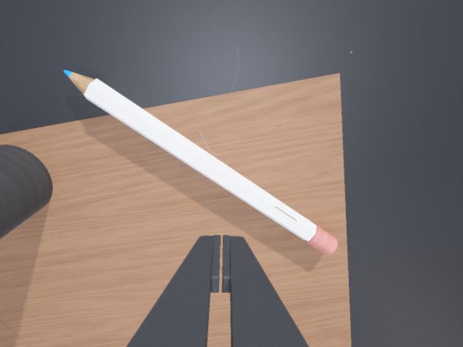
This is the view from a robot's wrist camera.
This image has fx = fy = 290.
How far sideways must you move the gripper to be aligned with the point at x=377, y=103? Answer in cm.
right 6.9 centimeters

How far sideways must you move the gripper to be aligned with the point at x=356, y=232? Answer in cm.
right 7.0 centimeters

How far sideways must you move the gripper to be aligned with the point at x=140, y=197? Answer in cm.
left 4.1 centimeters

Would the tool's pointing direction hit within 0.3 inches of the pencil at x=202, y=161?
nope

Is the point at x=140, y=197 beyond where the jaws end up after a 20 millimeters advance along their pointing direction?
yep

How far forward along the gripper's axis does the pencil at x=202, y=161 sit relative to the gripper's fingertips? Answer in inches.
about 1.4 inches

